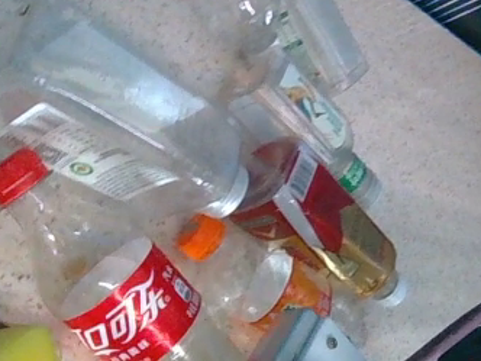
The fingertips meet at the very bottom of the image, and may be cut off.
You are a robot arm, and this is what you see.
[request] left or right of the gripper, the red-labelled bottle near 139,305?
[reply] left
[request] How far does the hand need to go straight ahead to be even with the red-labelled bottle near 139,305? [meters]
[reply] 0.154
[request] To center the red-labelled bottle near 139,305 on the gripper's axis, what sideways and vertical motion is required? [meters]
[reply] left by 0.100, down by 0.130
